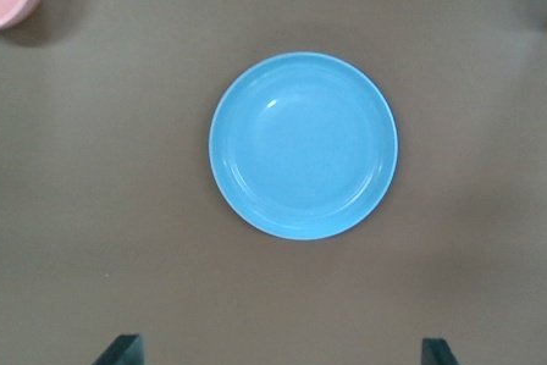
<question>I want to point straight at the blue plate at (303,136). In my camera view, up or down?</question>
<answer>Up.</answer>
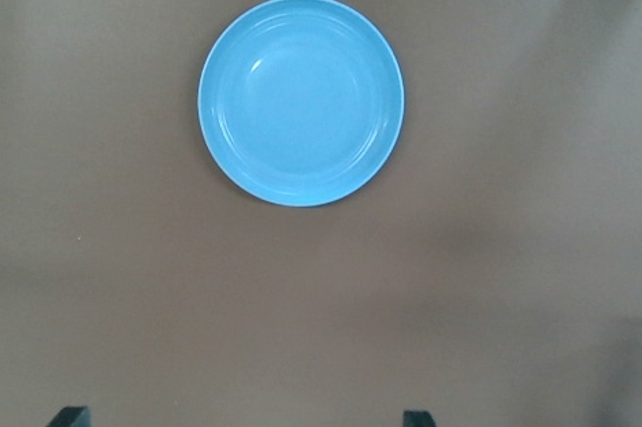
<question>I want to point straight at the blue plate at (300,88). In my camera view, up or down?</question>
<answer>Up.</answer>
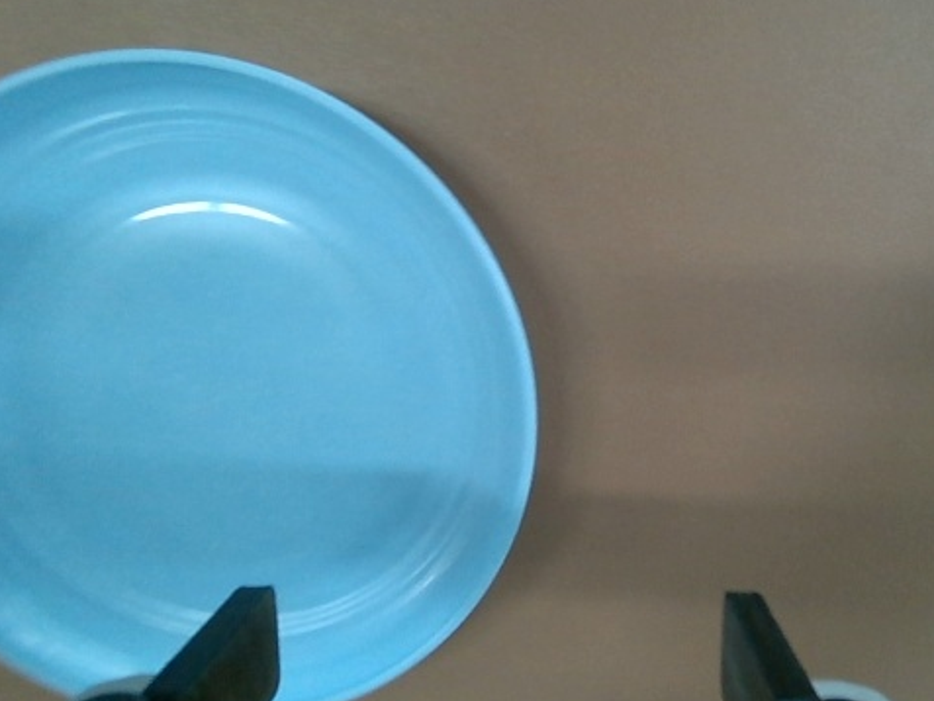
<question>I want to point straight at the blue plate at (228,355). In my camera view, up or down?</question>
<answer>Up.</answer>
